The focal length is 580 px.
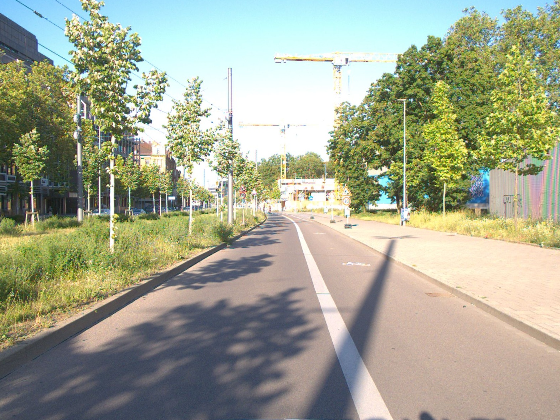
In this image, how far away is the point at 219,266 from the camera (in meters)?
14.7

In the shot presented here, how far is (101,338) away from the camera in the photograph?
659cm

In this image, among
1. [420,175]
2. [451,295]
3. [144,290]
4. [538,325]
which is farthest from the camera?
[420,175]

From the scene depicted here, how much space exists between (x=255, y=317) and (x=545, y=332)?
12.3ft

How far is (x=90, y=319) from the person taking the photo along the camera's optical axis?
23.7ft

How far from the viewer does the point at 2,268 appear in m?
9.16

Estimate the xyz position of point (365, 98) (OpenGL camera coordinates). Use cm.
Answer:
(971, 1201, -6565)

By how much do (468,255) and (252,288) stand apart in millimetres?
8543

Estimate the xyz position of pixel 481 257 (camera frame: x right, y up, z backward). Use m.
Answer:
(5.60, -1.27, -16.18)

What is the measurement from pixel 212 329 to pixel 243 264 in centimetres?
804

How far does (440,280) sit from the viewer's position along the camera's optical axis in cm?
1218

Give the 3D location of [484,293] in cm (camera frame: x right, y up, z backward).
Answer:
(353, -137, -1007)

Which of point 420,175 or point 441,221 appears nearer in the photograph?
point 441,221

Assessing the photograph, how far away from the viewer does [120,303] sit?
8.49m

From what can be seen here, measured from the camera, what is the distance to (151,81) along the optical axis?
13.1 metres

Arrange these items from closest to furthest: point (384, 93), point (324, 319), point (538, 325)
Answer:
1. point (538, 325)
2. point (324, 319)
3. point (384, 93)

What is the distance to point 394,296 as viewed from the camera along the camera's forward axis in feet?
34.0

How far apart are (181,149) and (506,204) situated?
106 ft

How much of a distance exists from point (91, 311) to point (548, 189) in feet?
118

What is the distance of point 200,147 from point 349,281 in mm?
11722

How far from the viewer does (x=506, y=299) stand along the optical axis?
9.40 metres

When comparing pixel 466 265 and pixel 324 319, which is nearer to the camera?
pixel 324 319
